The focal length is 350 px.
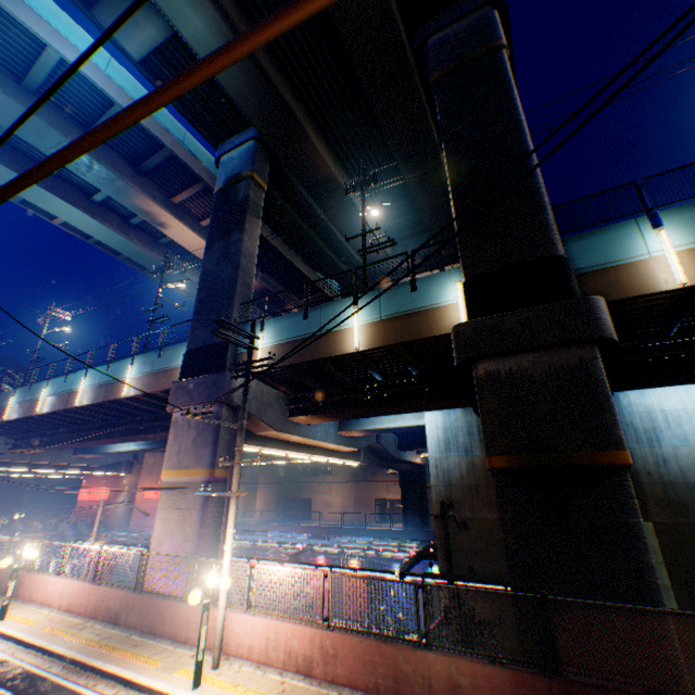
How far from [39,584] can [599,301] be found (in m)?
23.2

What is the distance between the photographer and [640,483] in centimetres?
1512

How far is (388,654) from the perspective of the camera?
7816mm

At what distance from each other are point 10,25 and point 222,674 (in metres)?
27.9

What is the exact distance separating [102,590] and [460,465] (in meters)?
16.4

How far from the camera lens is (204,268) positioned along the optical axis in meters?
19.6

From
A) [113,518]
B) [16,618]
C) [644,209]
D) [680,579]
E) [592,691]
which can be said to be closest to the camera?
[592,691]

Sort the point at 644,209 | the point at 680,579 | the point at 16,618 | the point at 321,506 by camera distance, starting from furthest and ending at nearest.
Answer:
the point at 321,506, the point at 680,579, the point at 16,618, the point at 644,209

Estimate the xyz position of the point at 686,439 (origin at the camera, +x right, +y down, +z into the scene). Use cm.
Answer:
(1456, 394, 1491)

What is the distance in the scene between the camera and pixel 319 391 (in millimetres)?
17688

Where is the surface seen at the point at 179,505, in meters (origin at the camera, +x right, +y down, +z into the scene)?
(-6.99, 6.59, 14.48)

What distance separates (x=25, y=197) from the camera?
2403 centimetres

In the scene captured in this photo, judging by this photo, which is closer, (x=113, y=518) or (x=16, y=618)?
(x=16, y=618)

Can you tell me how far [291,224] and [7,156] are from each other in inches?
711

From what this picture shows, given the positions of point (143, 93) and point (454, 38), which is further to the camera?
point (143, 93)

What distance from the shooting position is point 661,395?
15.8 metres

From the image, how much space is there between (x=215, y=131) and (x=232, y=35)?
7152 millimetres

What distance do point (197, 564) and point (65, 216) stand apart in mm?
27295

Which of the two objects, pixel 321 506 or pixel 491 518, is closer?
pixel 491 518

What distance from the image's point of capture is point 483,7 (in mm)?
15984

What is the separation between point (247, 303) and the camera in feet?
58.1

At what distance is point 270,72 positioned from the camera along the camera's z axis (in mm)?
18391

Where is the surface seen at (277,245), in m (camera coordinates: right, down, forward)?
(-6.38, -9.24, 31.64)
